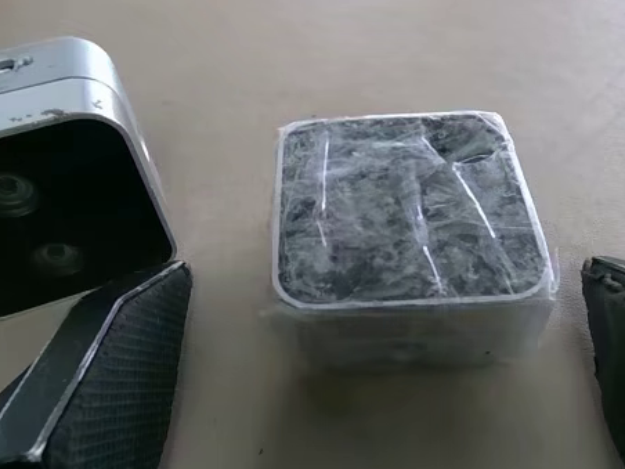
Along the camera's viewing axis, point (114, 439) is 3 inches out.
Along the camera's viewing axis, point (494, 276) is 3 inches out.
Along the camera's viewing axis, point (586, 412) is 4 inches out.
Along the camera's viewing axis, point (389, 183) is 4 inches out.
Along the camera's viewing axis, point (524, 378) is 4 inches out.
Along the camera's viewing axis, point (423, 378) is 4 inches out.
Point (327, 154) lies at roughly 4 inches from the camera.
